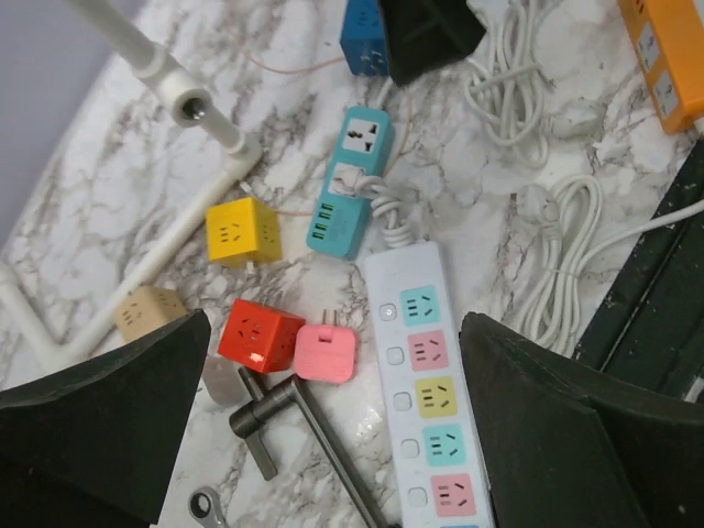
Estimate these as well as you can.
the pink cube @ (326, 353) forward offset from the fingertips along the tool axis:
135 mm
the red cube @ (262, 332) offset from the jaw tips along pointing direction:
140 mm
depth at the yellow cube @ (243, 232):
443 mm
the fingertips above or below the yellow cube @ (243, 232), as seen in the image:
below
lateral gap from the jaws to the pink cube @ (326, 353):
left by 23 mm
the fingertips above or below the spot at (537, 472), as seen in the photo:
above
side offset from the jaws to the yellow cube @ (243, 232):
left by 108 mm
